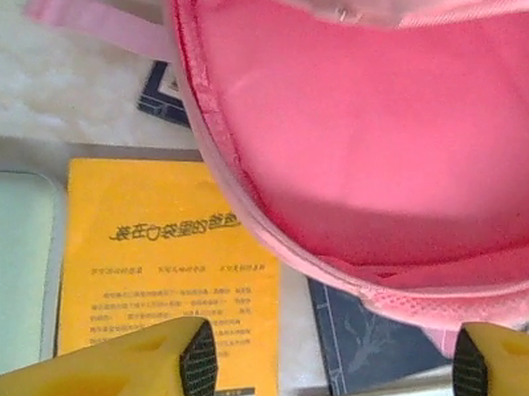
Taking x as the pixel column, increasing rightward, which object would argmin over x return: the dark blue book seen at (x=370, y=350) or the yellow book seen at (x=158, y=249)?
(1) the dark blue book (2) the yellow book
(2)
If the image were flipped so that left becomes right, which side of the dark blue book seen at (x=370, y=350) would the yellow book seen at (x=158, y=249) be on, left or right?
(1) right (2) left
(1)
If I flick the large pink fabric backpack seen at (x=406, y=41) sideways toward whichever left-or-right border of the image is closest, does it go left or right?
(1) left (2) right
(2)
